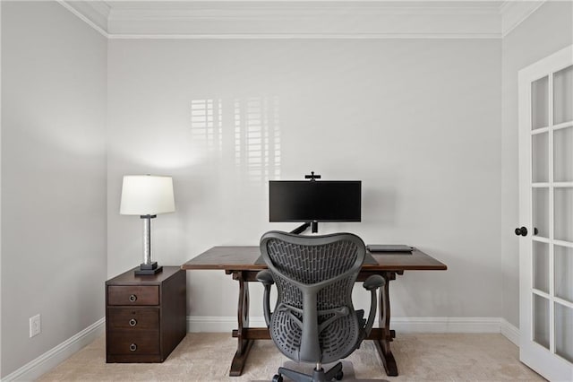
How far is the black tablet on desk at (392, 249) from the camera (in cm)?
286.7
